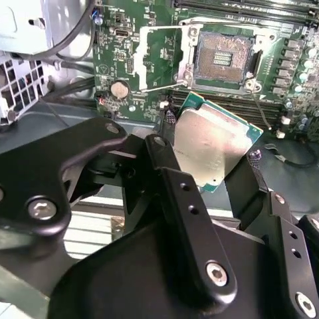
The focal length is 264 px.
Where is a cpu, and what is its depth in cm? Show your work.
Pixel: (209, 142)
Edges: (175, 127), (237, 162)
Span in pixels = √((237 - 175)² + (162 - 127)²) = 71 px
True span ≈ 4.2 cm
Depth = focal length · true span / span in pixels = 264 · 4.2 / 71 = 15.6 cm
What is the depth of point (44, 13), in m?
0.20
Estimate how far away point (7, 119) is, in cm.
25.5
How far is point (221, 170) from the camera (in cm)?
15.7
